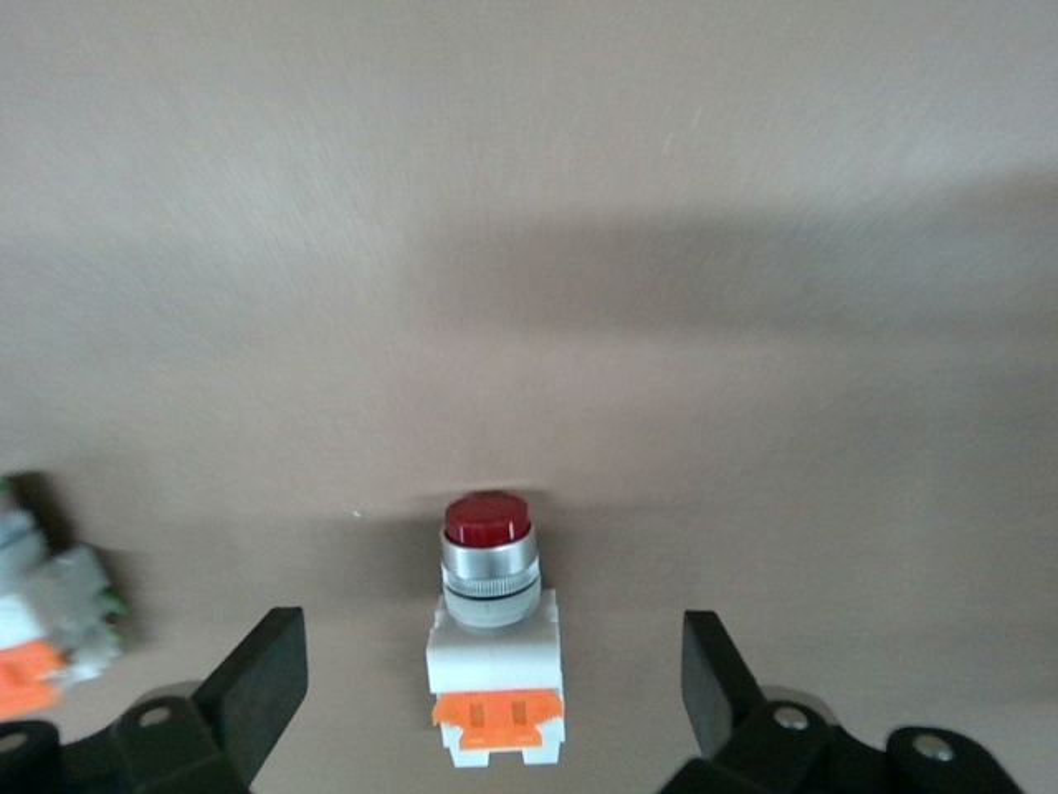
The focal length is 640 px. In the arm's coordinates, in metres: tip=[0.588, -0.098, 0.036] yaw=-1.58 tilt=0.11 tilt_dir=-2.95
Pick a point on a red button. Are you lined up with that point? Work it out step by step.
Red button: pixel (486, 520)
Where the gripper would land: (495, 625)
Gap right in the picture ≈ -0.002 m
Gap up in the picture ≈ 0.028 m
Picture right, in the arm's axes = (cos(yaw), sin(yaw)) = (cos(-1.58), sin(-1.58)) = (-0.009, -1.000)
Picture up, in the arm's axes = (-sin(yaw), cos(yaw)) = (1.000, -0.009)
Move = gap right × picture right + gap up × picture up = -0.002 × (-0.009, -1.000) + 0.028 × (1.000, -0.009) = (0.028, 0.002) m
Goal = tip + move = (0.588, -0.098) + (0.028, 0.002) = (0.616, -0.096) m
Length of the move = √(0.028² + 0.002²) = 0.028 m
Lined up (within 0.02 m)? 0.028 ≥ 0.02, so no
